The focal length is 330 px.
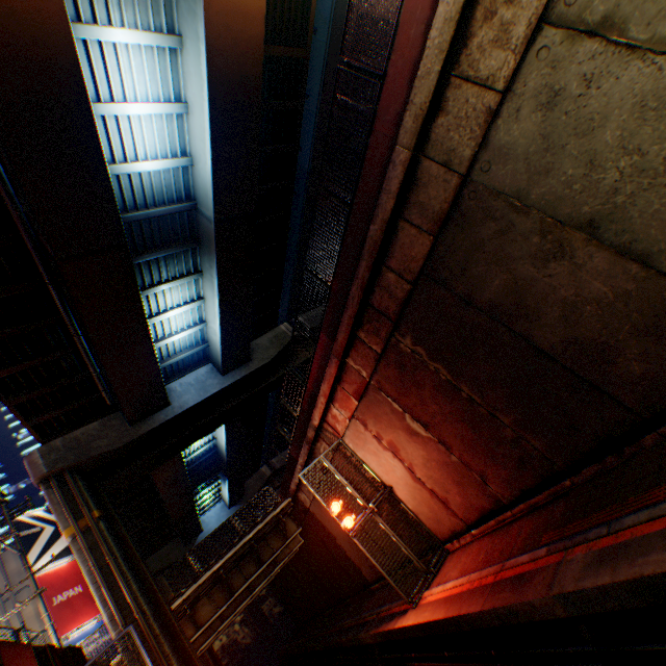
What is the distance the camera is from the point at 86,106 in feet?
28.2

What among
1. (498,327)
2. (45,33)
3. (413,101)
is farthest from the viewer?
(45,33)

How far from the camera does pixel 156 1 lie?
9523 millimetres

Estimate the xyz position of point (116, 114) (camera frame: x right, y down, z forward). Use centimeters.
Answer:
(-661, -664, 1014)

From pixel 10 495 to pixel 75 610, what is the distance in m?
38.4

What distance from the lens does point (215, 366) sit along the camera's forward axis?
68.7 feet

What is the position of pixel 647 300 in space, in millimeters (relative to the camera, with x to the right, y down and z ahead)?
(4523, -471, 4785)

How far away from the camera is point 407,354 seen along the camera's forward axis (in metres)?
8.49

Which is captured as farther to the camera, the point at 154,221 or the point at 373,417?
the point at 154,221

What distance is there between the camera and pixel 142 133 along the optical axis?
11.2 m

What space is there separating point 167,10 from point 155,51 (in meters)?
1.11

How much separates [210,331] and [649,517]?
1855cm

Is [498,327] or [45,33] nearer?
[498,327]

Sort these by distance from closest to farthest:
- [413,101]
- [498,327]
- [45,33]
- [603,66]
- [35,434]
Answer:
[603,66] < [413,101] < [498,327] < [45,33] < [35,434]

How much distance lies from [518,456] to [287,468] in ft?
45.7

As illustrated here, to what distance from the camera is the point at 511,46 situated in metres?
4.63

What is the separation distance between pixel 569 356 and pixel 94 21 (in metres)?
14.0

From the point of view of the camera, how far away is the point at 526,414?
686 cm

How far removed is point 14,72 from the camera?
24.3ft

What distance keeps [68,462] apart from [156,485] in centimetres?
1059

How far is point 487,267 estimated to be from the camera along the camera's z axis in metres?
6.18

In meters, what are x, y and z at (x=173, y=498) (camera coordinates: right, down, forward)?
(-12.82, 13.32, 26.72)

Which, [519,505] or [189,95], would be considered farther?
[189,95]
